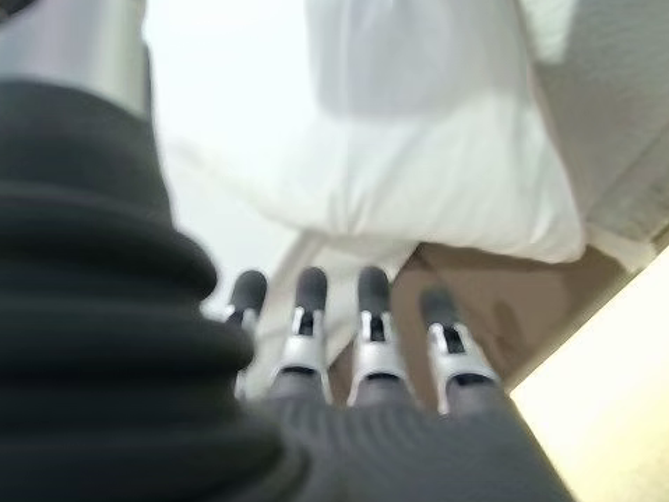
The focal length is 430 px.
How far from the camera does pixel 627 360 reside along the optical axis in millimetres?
562

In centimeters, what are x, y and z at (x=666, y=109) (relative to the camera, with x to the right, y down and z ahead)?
(25.9, -11.2, 35.8)

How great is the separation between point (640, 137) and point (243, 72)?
1.129ft

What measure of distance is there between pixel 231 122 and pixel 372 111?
0.518 feet

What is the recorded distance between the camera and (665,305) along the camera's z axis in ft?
1.785

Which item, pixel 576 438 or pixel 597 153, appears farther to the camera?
pixel 576 438

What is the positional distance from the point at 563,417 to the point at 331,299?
32.7cm

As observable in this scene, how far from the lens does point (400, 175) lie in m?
0.340

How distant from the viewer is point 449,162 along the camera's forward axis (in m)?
0.331

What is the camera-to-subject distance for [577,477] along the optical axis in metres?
0.575

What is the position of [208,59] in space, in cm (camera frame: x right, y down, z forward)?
(-13.3, -20.2, 44.8)

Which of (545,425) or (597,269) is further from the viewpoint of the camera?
(545,425)

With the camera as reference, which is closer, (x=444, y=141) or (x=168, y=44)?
(x=444, y=141)

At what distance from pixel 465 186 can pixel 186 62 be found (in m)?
0.341

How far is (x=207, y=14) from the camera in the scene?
45.7 centimetres

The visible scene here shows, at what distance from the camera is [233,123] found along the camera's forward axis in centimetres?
41.9

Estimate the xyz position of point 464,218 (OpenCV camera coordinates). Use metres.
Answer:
(0.100, -0.026, 0.346)

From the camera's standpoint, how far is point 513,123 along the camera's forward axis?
1.043ft

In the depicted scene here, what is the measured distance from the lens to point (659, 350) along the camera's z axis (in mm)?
544

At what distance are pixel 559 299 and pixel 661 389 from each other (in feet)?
0.734

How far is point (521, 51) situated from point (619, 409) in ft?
1.495
